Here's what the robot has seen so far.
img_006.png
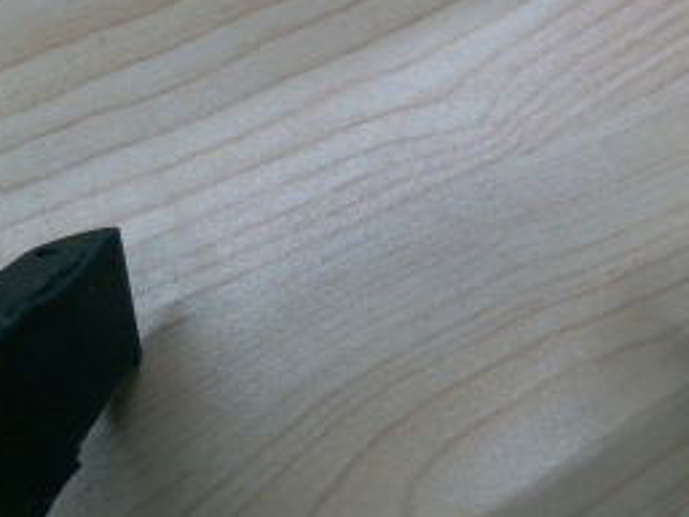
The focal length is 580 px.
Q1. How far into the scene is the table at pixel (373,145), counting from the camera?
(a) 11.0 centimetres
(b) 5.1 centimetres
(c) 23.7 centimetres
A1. a

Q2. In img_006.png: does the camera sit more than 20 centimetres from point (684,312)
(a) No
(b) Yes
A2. a

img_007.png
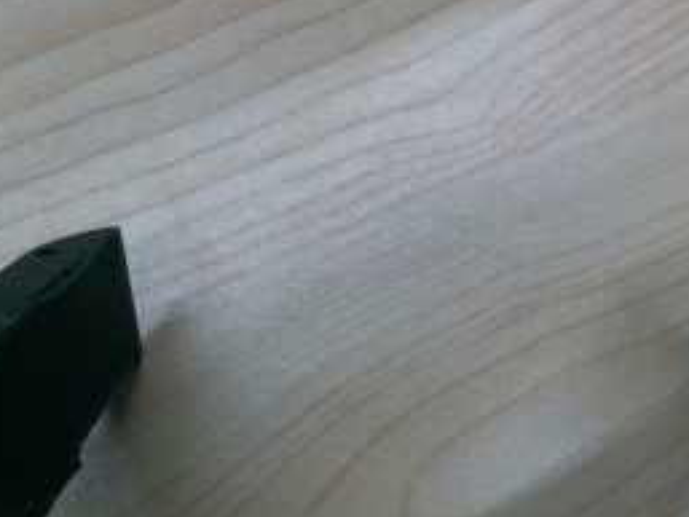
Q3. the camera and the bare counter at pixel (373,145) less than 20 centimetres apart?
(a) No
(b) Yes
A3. b

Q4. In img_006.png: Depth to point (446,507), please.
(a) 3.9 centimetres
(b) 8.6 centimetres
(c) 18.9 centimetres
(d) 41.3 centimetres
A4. b

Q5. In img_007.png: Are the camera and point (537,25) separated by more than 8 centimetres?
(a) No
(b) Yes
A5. b

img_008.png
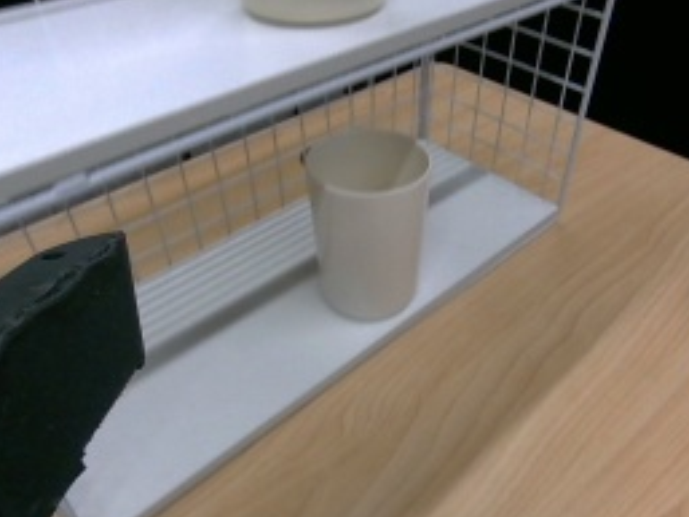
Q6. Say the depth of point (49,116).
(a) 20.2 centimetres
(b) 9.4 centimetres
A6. a

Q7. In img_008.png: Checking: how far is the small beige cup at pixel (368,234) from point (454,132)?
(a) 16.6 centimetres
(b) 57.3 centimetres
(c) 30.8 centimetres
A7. c

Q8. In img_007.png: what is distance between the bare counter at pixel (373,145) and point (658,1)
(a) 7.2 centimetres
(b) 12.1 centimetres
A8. a

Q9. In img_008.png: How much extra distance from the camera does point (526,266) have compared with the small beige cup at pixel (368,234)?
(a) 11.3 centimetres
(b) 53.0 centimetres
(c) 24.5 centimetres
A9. a

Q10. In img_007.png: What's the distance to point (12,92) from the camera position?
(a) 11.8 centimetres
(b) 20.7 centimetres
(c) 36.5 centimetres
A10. a

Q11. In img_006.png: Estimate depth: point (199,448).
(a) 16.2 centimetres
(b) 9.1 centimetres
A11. b

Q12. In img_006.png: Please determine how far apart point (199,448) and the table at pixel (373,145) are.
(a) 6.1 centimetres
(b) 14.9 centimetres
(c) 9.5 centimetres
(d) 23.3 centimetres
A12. a

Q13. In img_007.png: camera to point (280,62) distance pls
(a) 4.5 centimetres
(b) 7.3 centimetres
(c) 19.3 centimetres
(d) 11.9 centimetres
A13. d

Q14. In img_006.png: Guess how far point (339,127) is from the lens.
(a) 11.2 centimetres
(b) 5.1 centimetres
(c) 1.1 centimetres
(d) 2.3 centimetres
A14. a

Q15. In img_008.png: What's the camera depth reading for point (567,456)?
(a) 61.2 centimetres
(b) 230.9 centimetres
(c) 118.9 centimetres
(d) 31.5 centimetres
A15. d

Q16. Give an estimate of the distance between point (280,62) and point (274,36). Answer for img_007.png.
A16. 0.7 centimetres

